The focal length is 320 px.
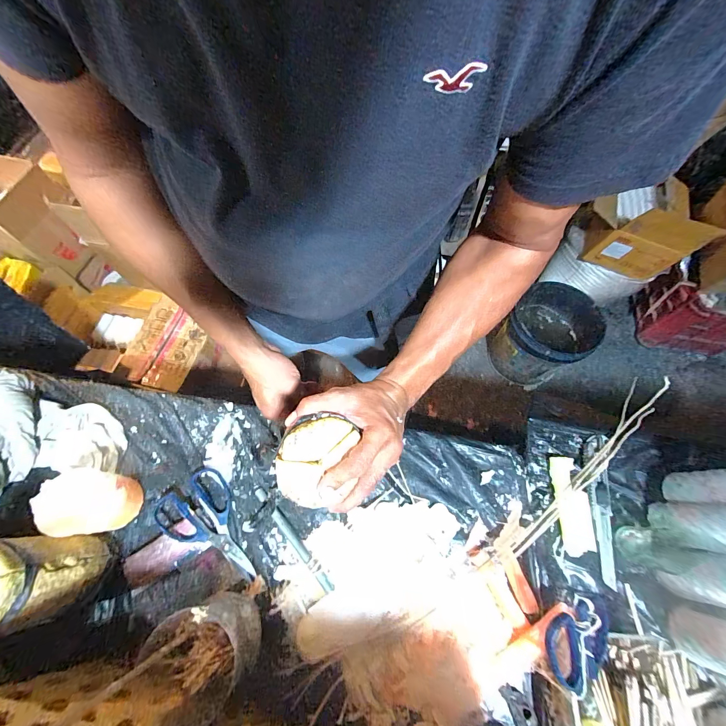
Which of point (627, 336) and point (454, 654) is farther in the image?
point (627, 336)

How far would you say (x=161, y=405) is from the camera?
509 mm

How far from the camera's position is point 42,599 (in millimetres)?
328

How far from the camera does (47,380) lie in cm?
52.6

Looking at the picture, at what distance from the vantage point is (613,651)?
1.193ft

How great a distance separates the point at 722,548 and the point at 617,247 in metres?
1.054

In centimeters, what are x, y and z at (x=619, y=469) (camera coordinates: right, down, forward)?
(38.5, 16.0, 48.0)

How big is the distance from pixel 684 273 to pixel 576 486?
1.155m

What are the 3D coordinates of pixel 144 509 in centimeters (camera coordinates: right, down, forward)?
(-30.8, 20.8, 45.2)

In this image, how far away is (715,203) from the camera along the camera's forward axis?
3.355 feet

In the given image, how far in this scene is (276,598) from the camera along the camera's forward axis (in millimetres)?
412

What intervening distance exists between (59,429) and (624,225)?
1.577 m

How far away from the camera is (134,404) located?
1.669ft

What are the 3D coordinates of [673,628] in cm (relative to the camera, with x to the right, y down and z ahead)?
(39.5, 33.7, 40.7)

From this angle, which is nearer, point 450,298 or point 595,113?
point 595,113

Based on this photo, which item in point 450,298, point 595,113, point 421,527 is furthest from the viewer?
point 421,527

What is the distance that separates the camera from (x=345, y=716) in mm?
365

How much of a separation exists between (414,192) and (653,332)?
1.489 m

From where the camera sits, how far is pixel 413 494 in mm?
465

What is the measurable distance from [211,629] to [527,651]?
359 millimetres

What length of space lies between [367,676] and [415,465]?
249 mm

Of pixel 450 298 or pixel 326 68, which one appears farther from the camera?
pixel 450 298

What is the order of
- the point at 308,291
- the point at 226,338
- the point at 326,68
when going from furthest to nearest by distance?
the point at 226,338, the point at 308,291, the point at 326,68
